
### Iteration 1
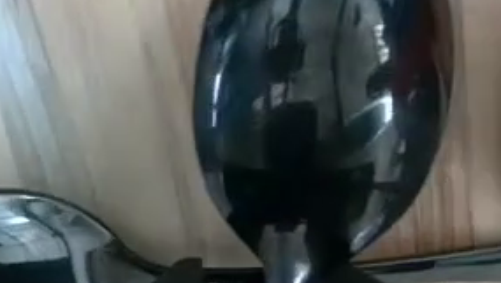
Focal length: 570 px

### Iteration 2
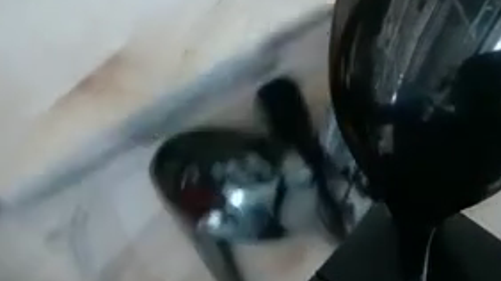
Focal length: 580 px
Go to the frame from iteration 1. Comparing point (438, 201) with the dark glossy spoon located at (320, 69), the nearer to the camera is the dark glossy spoon located at (320, 69).
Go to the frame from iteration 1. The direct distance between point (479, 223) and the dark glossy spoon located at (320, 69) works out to 0.053 meters.
